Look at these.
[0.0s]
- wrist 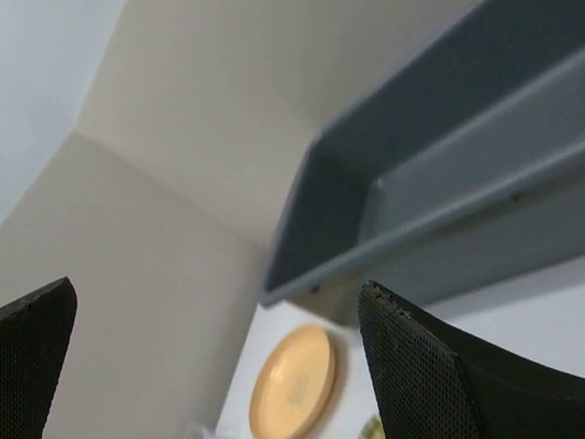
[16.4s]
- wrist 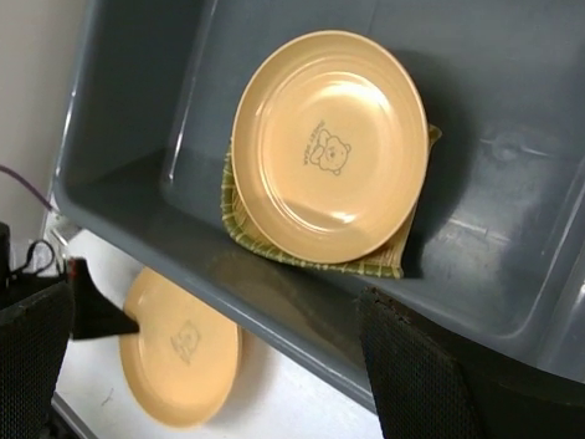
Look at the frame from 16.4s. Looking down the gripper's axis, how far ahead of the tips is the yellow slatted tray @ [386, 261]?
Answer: 164 mm.
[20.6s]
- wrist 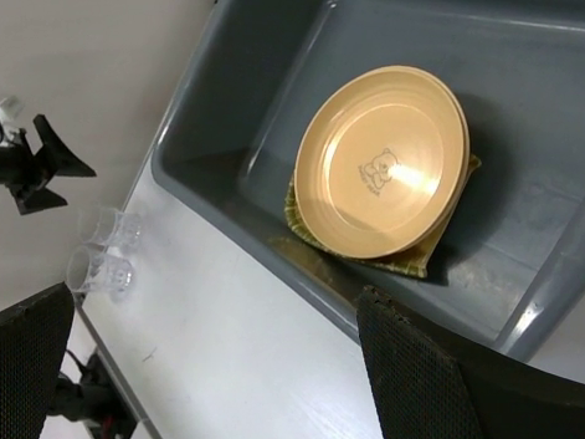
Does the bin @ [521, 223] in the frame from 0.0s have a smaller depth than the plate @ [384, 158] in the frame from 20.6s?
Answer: Yes.
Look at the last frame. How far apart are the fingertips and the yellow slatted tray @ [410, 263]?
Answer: 384 mm.
